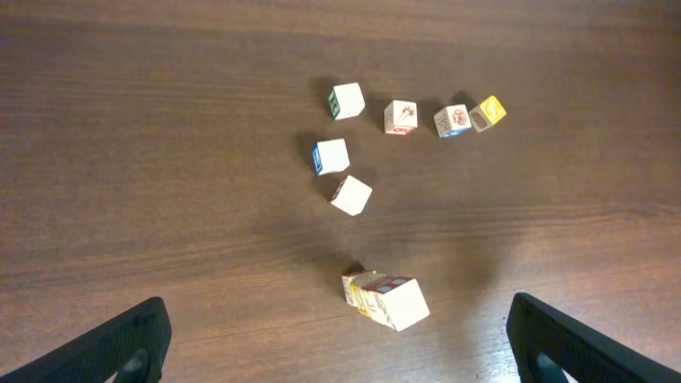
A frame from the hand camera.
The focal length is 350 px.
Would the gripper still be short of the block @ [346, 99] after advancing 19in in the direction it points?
No
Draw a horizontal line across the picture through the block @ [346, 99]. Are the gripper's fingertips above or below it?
Below
